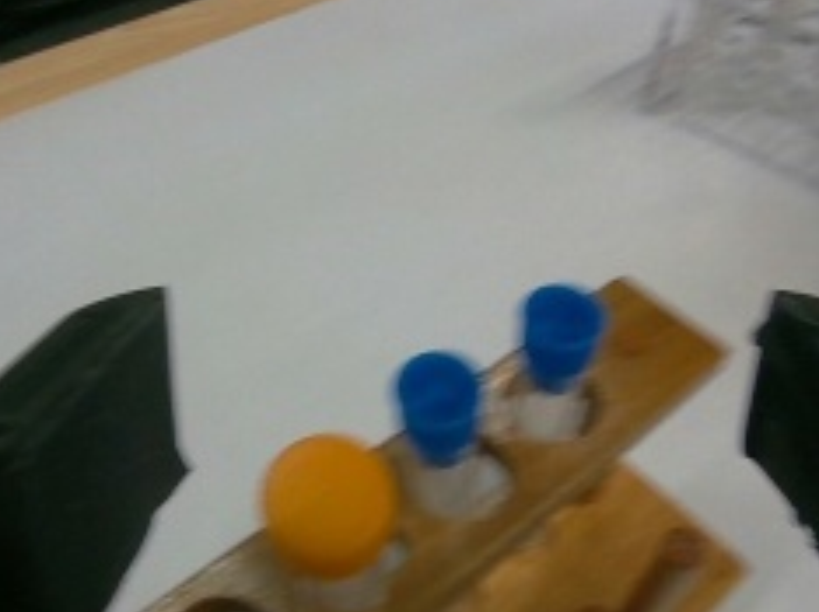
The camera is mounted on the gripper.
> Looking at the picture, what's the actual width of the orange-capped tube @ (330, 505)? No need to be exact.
20 millimetres
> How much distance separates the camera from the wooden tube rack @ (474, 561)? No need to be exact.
151 millimetres
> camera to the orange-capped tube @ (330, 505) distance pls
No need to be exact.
114 millimetres
